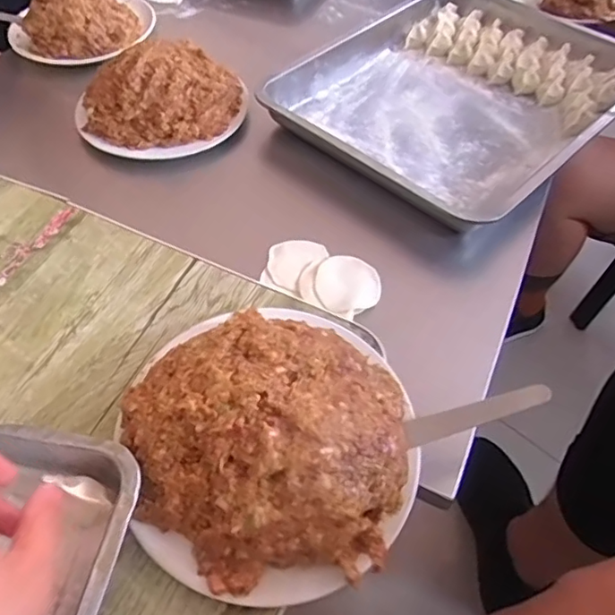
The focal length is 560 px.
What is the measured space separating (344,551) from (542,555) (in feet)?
1.91

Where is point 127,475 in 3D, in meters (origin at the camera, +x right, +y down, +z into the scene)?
(-0.117, 0.109, 0.361)

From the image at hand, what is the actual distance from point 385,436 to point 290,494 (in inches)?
3.00

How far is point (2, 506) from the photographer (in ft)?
1.15

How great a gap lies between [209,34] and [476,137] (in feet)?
1.66

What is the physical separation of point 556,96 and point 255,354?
0.60 meters

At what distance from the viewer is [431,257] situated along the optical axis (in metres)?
0.63

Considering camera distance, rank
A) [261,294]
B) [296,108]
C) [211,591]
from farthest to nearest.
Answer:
1. [296,108]
2. [261,294]
3. [211,591]

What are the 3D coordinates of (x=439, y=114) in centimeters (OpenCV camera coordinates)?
(17.6, -26.0, 75.0)

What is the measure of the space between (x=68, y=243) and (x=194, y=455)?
11.56 inches

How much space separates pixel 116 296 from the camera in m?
0.51

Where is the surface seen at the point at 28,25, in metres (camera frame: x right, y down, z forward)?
(-0.417, -0.421, 0.787)

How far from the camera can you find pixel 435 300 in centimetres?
63.8

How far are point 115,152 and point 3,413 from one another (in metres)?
0.35

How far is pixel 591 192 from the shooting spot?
87.0 cm

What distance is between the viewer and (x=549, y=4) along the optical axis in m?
0.91

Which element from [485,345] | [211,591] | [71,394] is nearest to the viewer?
[211,591]

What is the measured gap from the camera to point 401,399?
0.44 metres

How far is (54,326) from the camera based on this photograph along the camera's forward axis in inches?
19.33

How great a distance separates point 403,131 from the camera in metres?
0.73

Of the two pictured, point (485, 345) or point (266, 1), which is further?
point (266, 1)

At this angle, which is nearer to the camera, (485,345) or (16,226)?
(16,226)

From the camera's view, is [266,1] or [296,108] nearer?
[296,108]
